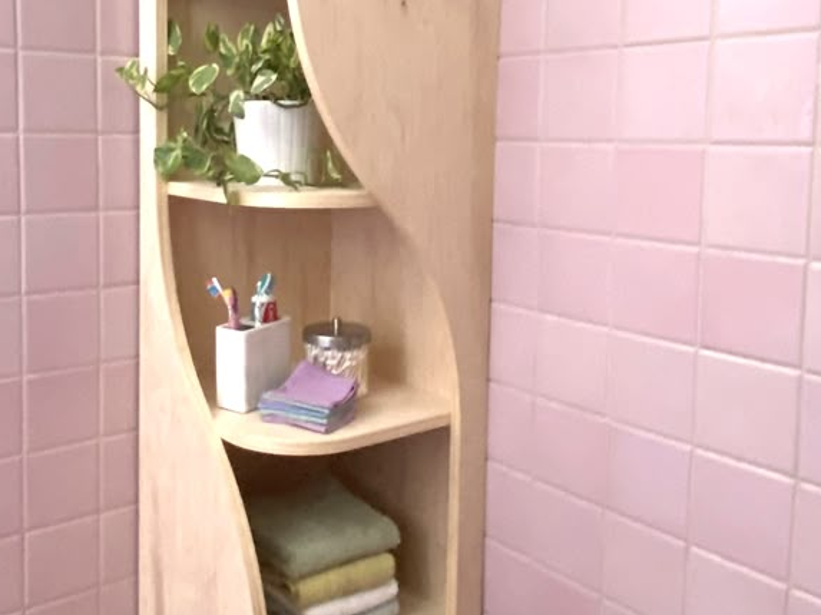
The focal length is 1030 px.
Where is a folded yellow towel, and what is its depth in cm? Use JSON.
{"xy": [333, 581], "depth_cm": 113.1}
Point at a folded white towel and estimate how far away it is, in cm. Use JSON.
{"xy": [334, 605], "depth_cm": 113.2}
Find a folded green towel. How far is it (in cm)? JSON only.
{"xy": [317, 528], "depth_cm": 117.0}
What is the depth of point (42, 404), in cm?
117.5
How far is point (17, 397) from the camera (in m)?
1.16
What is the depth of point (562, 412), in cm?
109.5
